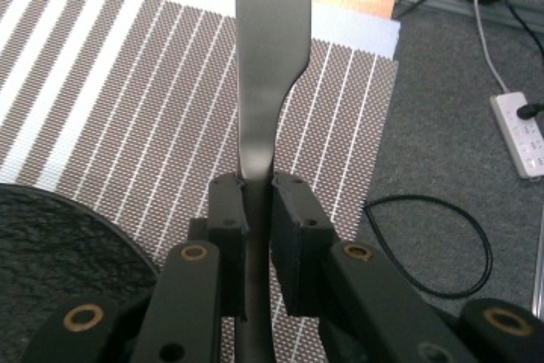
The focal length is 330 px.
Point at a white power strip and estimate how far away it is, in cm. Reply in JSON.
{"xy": [522, 133], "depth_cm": 86.1}
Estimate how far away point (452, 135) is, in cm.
87.0
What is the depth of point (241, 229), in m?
0.076
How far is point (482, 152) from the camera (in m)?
0.858
